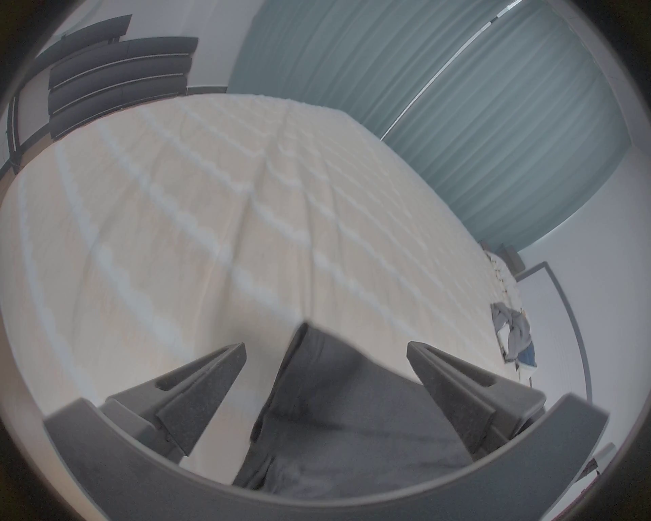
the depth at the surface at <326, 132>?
455 millimetres
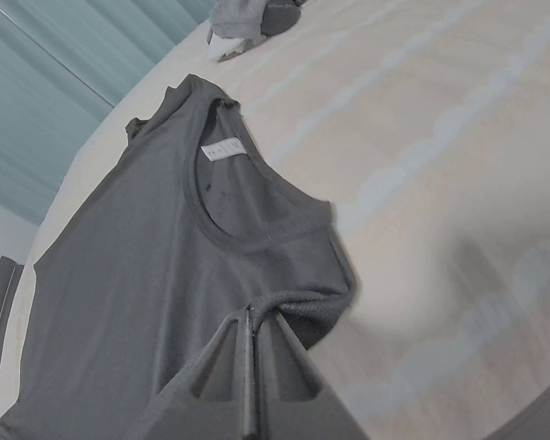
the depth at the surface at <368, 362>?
87 millimetres
